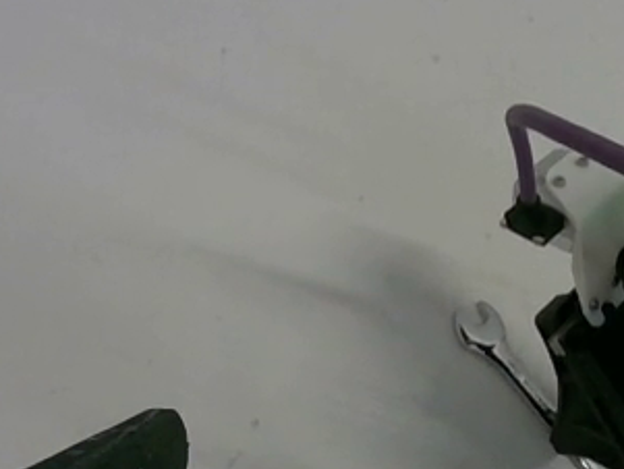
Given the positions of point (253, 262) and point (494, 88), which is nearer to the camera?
point (253, 262)

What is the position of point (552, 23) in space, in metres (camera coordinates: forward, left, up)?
(0.608, -0.180, 0.158)

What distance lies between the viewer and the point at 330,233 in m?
0.478

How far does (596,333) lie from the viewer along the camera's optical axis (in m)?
0.353

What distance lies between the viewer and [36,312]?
1.380 feet

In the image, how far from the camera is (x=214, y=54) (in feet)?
1.703

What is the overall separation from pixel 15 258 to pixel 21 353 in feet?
0.165

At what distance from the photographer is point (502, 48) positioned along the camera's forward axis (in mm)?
582

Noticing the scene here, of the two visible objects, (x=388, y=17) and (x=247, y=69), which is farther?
(x=388, y=17)

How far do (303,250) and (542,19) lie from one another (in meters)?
0.280

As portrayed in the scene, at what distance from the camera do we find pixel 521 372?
0.458m

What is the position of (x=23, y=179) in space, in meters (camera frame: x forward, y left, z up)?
(0.453, 0.145, 0.026)

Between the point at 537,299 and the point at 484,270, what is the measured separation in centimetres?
3.9

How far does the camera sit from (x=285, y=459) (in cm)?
40.9

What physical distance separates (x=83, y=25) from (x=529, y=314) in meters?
0.308

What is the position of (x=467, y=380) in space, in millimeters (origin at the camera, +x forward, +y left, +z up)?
(453, -89, -83)

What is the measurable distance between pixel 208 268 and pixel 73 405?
3.88 inches

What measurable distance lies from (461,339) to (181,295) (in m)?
0.158

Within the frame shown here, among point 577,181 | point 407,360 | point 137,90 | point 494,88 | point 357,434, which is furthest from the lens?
point 494,88

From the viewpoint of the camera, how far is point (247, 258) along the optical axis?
1.507 feet

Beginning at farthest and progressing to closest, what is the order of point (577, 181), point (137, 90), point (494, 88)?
1. point (494, 88)
2. point (137, 90)
3. point (577, 181)

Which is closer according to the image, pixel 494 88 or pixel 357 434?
pixel 357 434

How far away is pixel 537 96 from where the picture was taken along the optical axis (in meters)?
0.570
